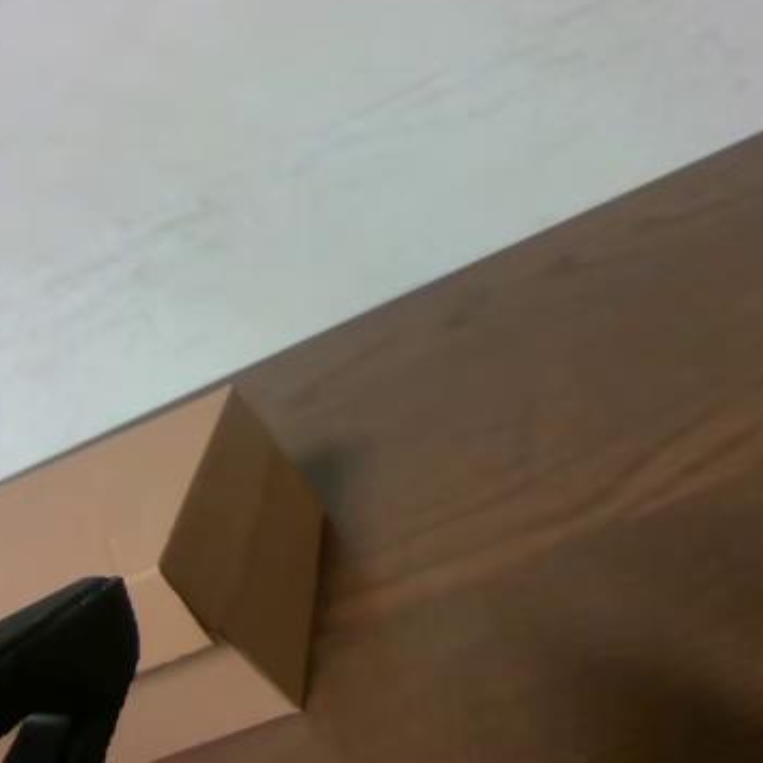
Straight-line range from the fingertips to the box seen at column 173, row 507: 0.225 m.
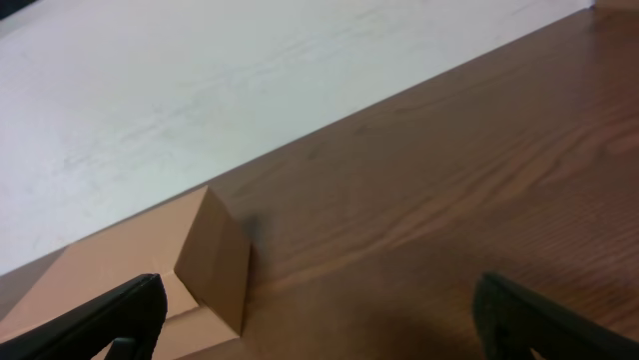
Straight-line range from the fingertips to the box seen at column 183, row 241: 0.224 m.
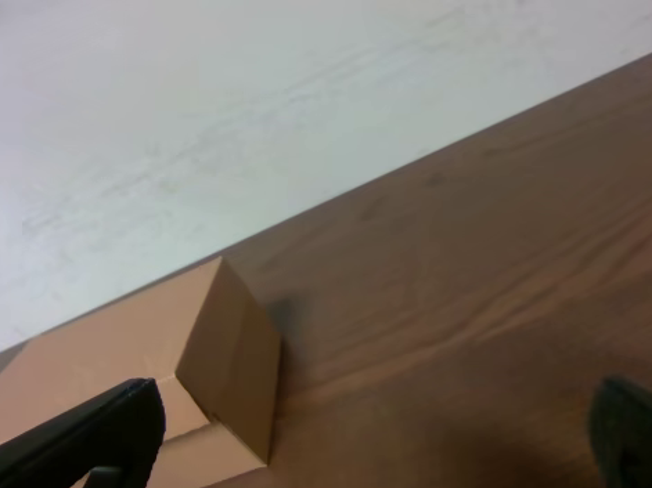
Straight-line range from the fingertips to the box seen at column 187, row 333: 0.225 m.
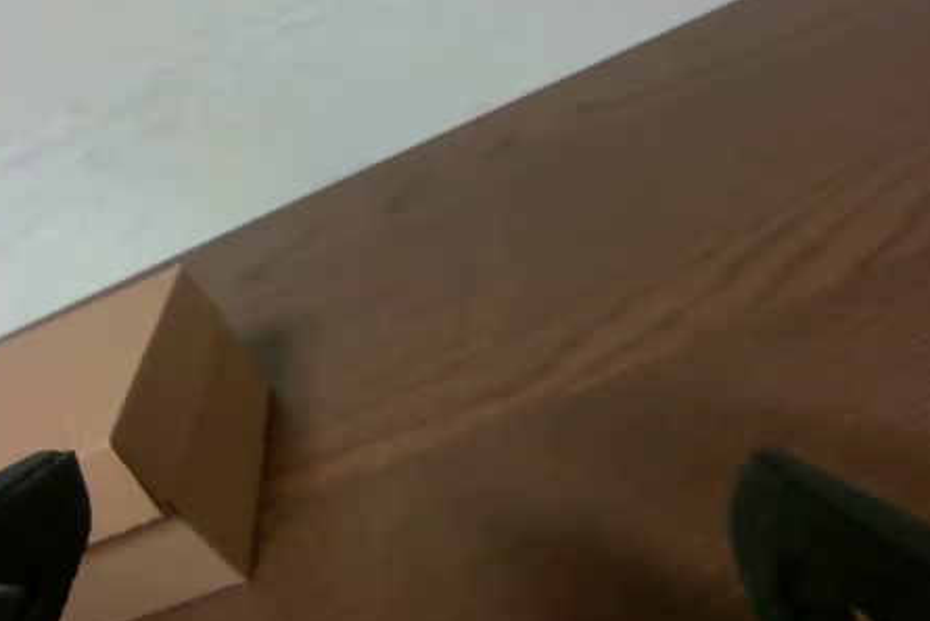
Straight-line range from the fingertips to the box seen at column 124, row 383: 0.225 m.
